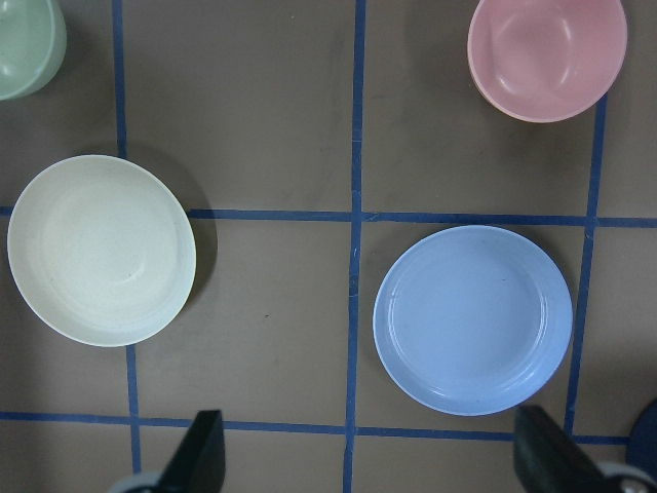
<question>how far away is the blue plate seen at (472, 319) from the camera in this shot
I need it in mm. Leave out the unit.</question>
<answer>505</answer>
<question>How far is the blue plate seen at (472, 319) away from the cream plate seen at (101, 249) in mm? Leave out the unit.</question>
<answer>401</answer>
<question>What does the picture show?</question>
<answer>Pastel-coloured dishes sit on a brownish surface marked with a grid of blue lines, with dark gripper fingers at the bottom edge.</answer>
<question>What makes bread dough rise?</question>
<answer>Usually yeast</answer>
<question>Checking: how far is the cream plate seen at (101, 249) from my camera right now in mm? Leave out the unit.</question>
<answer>508</answer>
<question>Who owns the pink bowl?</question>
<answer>The photo can't tell us who owns it.</answer>
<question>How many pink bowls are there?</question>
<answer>Just one</answer>
